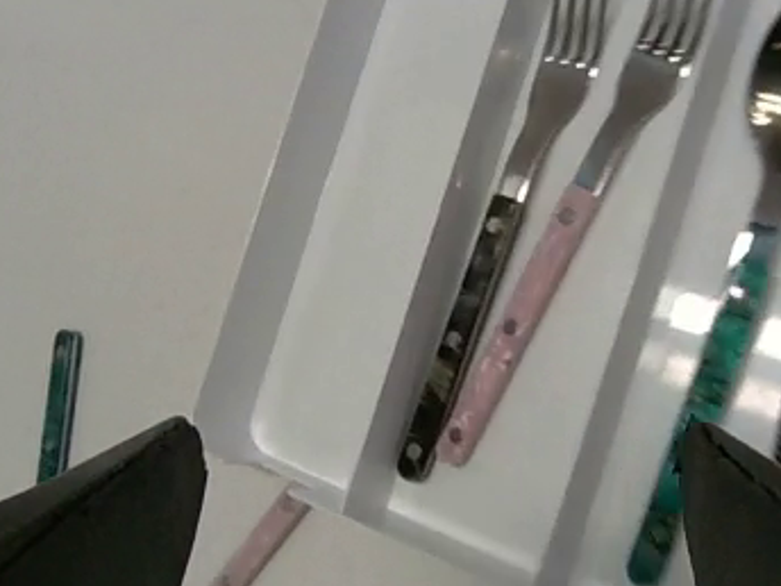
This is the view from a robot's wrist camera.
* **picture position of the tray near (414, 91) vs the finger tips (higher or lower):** higher
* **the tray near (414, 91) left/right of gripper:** left
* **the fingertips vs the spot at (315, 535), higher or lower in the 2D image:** higher
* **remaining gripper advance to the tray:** 241 mm
